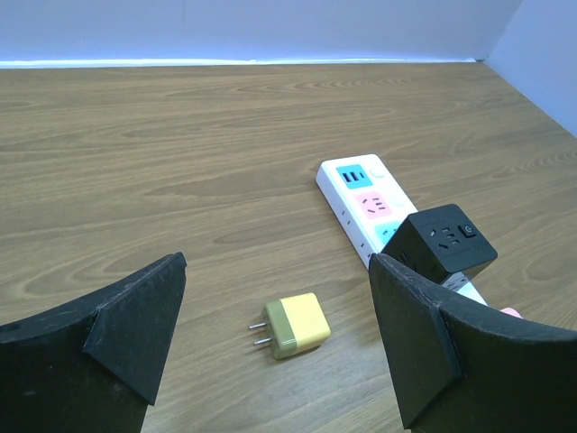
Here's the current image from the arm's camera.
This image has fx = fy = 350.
[request] Hey, quick one: is the yellow plug or the white plastic power strip farther from the gripper's fingertips? Format: JSON
[reply] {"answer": "white plastic power strip"}
[request] Along the horizontal axis, is the end effector right of the black adapter cube at <437, 241>? Format: JSON
[reply] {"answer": false}
[request] Will moving the gripper forward by 44 mm undershoot the black adapter cube at <437, 241> at the fingertips? Format: JSON
[reply] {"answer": true}
[request] The yellow plug remains still. In the picture, must the black adapter cube at <437, 241> travel down or up to get to it? Format: JSON
[reply] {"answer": "down"}
